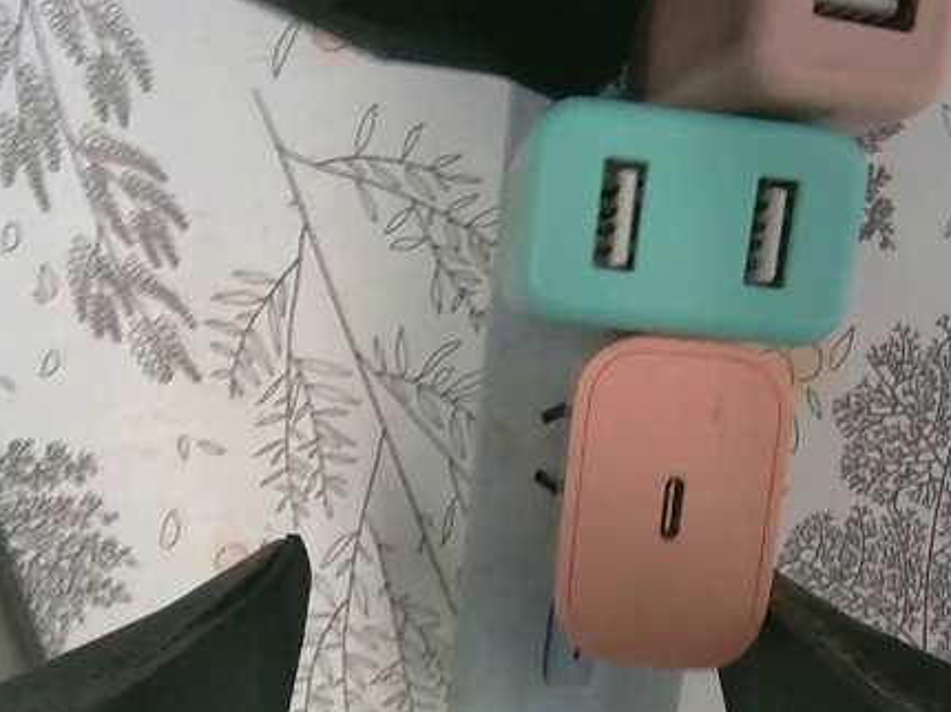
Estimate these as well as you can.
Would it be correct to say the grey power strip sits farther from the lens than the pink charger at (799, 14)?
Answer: yes
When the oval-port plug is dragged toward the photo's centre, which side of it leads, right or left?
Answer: left
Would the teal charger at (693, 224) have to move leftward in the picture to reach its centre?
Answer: yes
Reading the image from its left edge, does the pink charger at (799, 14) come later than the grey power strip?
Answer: yes
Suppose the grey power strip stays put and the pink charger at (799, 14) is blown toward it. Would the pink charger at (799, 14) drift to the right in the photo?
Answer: no
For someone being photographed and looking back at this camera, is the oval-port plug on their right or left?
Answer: left
